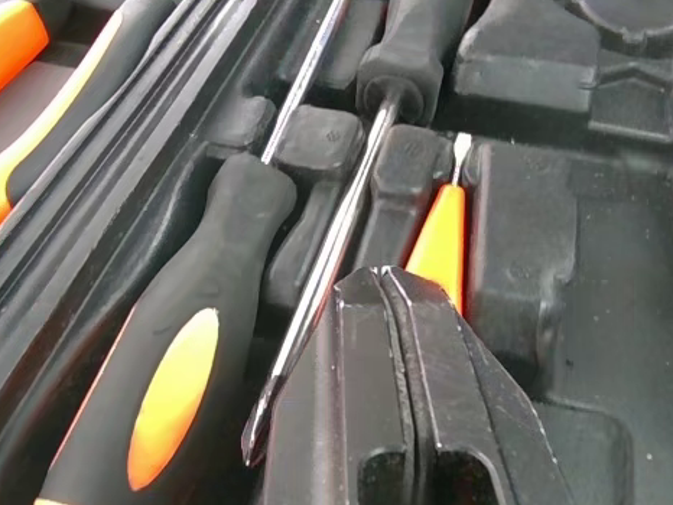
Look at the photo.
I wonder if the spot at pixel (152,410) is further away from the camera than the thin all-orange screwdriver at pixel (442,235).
No.

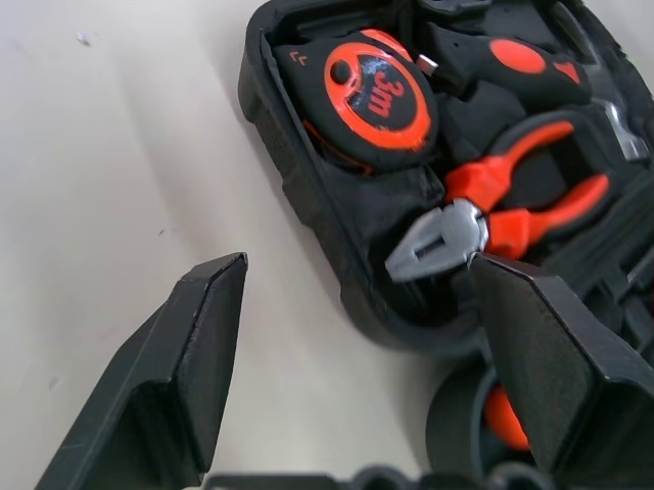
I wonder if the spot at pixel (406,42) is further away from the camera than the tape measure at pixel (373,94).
Yes.

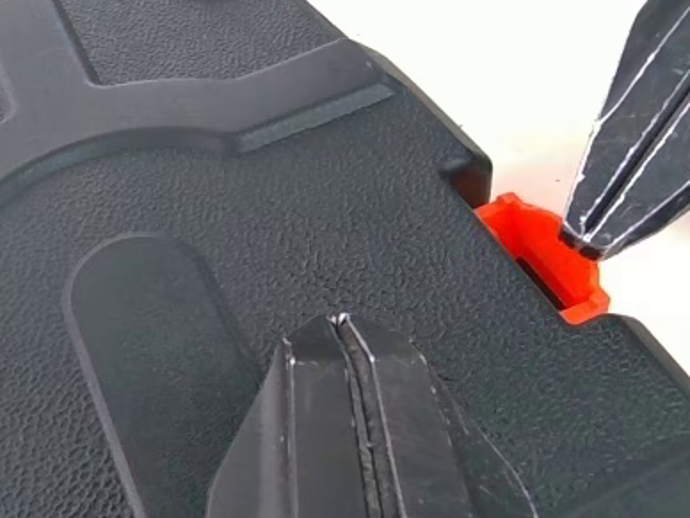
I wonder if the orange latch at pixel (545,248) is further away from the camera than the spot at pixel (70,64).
No.

